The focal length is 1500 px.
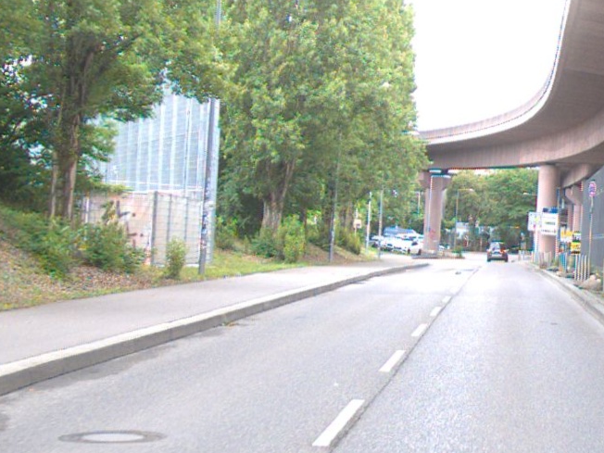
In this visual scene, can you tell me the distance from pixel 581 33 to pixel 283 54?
48.1 feet

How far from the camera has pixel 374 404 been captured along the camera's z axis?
13963 millimetres

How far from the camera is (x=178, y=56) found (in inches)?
1309

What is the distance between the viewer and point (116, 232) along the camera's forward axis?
3848 cm

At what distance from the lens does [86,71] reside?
35.6 m

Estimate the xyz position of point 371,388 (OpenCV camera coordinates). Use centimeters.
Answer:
(71, 158, 1535)

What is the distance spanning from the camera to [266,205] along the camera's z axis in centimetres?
6542

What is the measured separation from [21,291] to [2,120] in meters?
11.3

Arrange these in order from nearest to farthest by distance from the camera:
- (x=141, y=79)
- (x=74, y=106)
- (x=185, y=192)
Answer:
(x=74, y=106) → (x=141, y=79) → (x=185, y=192)

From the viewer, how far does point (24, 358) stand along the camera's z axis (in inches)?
633

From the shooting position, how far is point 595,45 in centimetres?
7091

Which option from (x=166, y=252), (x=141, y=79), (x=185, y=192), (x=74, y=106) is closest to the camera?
(x=74, y=106)

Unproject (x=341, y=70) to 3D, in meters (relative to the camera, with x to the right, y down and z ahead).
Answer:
(1.63, -6.13, 62.28)

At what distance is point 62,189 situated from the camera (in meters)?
35.6

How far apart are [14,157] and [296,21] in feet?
83.2

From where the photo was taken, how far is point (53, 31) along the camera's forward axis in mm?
34727

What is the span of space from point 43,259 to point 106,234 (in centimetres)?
256

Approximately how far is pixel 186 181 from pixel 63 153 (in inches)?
595

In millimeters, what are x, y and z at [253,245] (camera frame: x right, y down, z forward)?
(-2005, 735, 64738)

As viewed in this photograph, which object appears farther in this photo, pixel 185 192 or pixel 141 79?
pixel 185 192

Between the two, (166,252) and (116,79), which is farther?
(166,252)

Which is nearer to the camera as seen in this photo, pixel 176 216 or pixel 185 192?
pixel 176 216

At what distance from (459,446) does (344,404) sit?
2.71 metres
